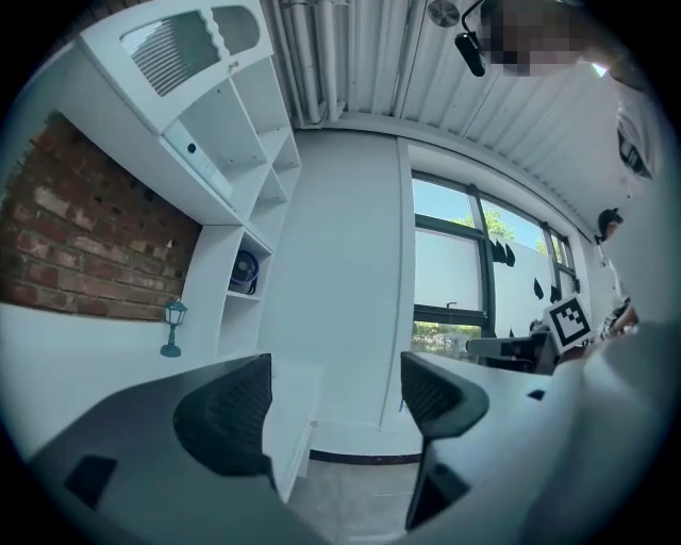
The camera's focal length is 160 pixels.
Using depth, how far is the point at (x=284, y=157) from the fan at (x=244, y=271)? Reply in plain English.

It's about 790 mm.

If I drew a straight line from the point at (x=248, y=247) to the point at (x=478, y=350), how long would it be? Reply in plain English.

891 mm

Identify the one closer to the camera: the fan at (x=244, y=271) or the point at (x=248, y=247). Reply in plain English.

Should be the fan at (x=244, y=271).

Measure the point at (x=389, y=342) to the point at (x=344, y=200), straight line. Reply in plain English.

Estimated: 969 mm.

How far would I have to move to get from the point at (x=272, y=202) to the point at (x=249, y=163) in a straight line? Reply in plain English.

It's about 292 mm.

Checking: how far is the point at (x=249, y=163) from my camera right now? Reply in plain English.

I'd say 596 mm.

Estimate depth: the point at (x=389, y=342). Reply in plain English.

Its depth is about 850 mm.

